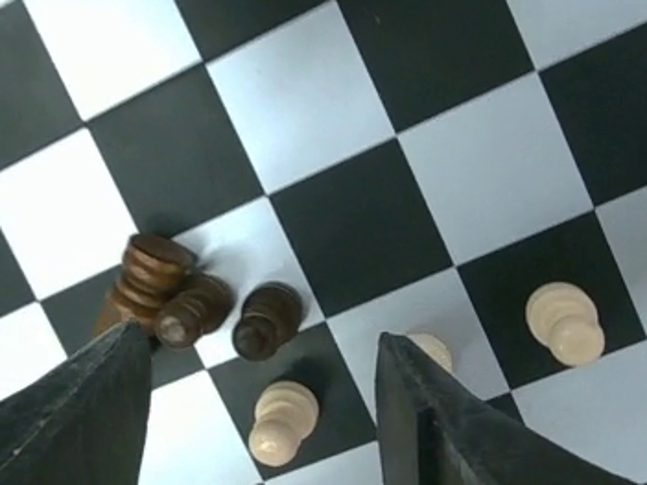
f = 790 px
Operator: What's the distance from my viewpoint to the spot at (559, 410)?
Robot: 8.0 inches
Operator: What distance is the spot at (557, 172) from the camera at?
Robot: 7.5 inches
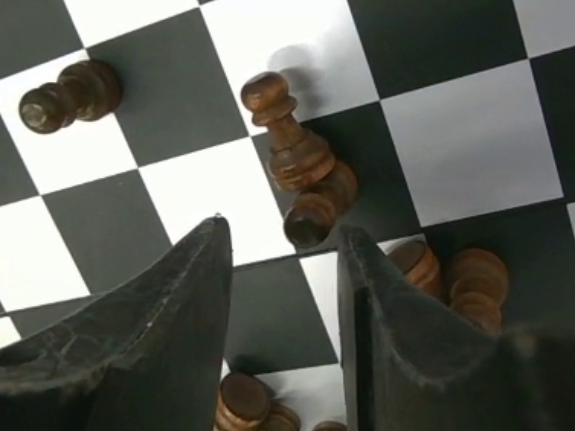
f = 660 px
Operator: What's the distance from my viewpoint to the spot at (20, 241)?
Robot: 8.2 inches
Operator: What distance is the spot at (476, 49) from the camera at?
Robot: 5.7 inches
